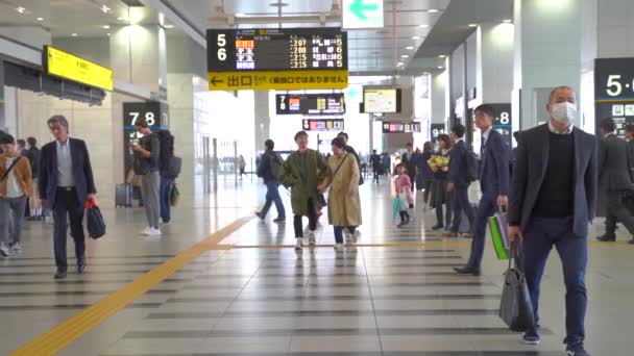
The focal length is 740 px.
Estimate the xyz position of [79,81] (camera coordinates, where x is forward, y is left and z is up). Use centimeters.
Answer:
(1433, 460, 187)

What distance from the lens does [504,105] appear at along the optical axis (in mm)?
21953

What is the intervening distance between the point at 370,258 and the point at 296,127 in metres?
52.1

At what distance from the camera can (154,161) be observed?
12031mm

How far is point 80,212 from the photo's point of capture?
789cm

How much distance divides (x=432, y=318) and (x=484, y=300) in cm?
84

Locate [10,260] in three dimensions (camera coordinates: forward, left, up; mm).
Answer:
(9297, 3855, -1044)

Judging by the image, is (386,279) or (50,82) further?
(50,82)

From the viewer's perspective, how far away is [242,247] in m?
10.3

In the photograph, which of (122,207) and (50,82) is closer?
(50,82)

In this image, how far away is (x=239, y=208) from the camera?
18.2 meters

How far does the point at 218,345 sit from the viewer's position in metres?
4.92

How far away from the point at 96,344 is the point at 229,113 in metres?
30.8

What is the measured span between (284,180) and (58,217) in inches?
120

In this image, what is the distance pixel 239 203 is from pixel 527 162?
1628 cm

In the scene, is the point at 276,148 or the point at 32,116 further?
the point at 276,148

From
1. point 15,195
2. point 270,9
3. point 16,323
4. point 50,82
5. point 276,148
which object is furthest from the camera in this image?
point 276,148

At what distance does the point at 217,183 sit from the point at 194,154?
6178 millimetres

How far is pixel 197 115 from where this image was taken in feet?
84.3

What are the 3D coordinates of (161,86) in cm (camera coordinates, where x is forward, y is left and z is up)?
(2003, 423, 248)

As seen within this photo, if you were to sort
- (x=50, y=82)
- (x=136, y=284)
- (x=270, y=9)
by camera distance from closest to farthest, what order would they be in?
1. (x=136, y=284)
2. (x=50, y=82)
3. (x=270, y=9)

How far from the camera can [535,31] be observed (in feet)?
51.4

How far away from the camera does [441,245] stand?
10.2 meters
